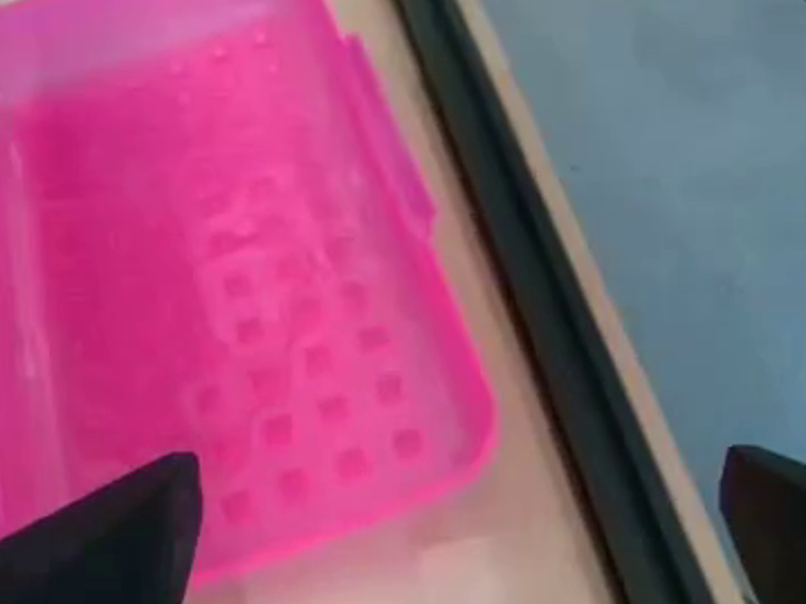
Operator: Am I, at my fingertips, closer than 20 cm to the black frame rail at (564, 412)?
(1) Yes (2) No
Robot: (1) Yes
